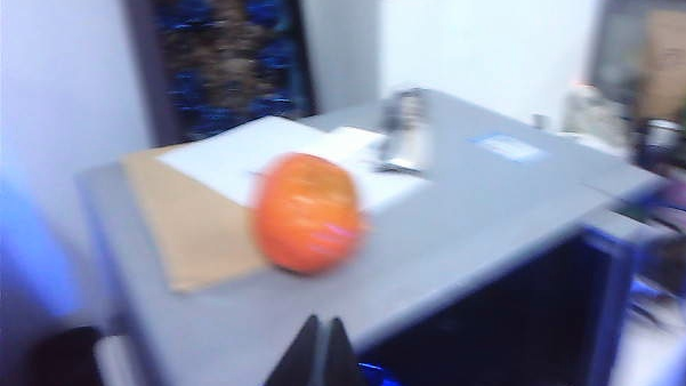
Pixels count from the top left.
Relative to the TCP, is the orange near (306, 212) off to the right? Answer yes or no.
No
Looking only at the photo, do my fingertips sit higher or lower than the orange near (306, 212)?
Lower
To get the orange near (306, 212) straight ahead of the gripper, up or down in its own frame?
down
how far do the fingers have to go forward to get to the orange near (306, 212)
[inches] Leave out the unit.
7.1
